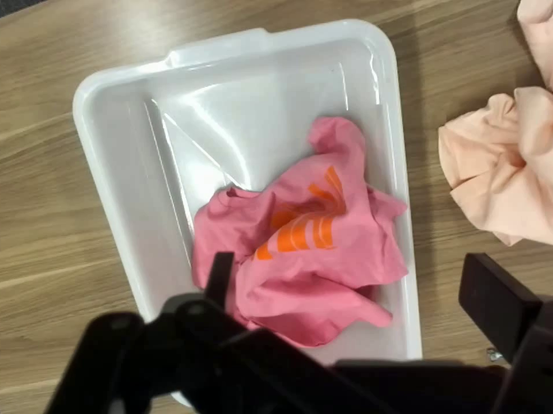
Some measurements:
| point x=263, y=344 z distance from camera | 93 mm |
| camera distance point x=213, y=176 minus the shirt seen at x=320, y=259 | 82 mm |
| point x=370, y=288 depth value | 453 mm |
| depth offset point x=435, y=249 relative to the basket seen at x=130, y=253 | 76 mm |
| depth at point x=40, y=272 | 548 mm |
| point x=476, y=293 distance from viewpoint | 151 mm |
